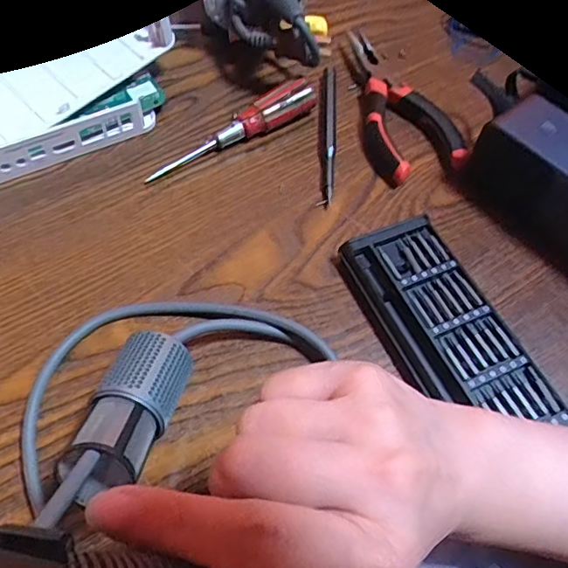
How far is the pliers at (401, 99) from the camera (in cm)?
41.0
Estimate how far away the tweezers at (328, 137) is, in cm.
39.8
